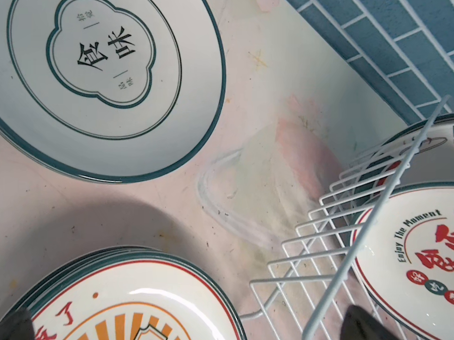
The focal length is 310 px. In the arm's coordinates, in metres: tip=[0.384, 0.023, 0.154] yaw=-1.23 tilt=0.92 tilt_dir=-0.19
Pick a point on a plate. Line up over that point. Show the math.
Plate: at (83, 38)
Spot straight below the gripper: (80, 285)
Offset right in the image ≈ -0.006 m
Offset up in the image ≈ 0.158 m
Image right, in the arm's axes = (cos(yaw), sin(yaw)) = (cos(-1.23), sin(-1.23)) = (0.334, -0.942)
Image up, in the arm's axes = (-sin(yaw), cos(yaw)) = (0.942, 0.334)
Move = offset right × image right + offset up × image up = -0.006 × (0.334, -0.942) + 0.158 × (0.942, 0.334) = (0.147, 0.058) m
Goal = tip + move = (0.384, 0.023) + (0.147, 0.058) = (0.531, 0.081) m
Length of the move = √(0.147² + 0.058²) = 0.158 m
Lined up before the move (within 0.02 m)? 0.158 ≥ 0.02, so no
